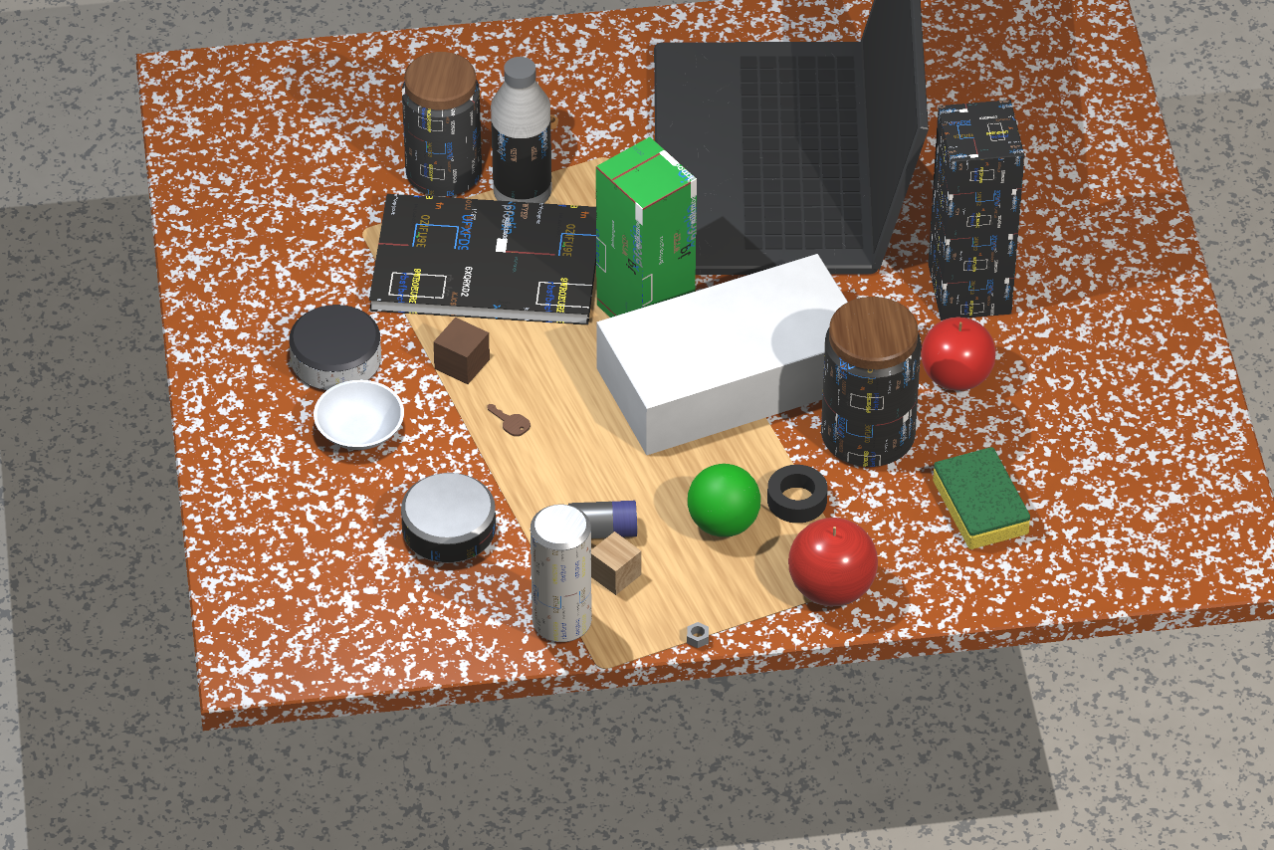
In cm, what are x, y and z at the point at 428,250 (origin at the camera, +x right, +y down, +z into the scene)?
(-19.8, -16.6, 480.5)

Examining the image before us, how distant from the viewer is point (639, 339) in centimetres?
465.9

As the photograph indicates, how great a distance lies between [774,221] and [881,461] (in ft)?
1.048

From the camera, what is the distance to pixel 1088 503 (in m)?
4.615

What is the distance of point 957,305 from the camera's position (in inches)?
187.14

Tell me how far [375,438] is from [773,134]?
0.538 metres

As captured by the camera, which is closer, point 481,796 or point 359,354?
point 359,354

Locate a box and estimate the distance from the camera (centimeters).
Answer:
(975, 209), 466.0 centimeters

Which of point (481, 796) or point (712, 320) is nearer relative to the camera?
point (712, 320)

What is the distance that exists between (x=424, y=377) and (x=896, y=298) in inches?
17.93

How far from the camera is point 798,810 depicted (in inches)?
209.42

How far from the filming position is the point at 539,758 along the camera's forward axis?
5.365 meters

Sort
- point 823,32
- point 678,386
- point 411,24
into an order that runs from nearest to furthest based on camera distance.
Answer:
1. point 678,386
2. point 823,32
3. point 411,24

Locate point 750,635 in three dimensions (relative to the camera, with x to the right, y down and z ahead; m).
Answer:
(0.102, 0.188, 4.509)

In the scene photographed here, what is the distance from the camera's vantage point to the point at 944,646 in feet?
14.841

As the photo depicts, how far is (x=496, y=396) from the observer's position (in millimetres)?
4700

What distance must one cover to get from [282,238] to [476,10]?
134.6 cm

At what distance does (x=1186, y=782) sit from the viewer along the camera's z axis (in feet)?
17.535
